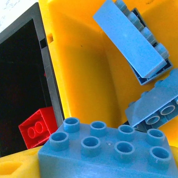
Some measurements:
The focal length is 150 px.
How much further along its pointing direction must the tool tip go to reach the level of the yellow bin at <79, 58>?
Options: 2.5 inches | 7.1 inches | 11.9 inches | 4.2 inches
2.5 inches

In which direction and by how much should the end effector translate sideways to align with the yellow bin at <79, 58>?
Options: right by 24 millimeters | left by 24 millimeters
left by 24 millimeters

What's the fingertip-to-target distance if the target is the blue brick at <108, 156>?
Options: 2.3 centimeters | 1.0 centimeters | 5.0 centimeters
2.3 centimeters

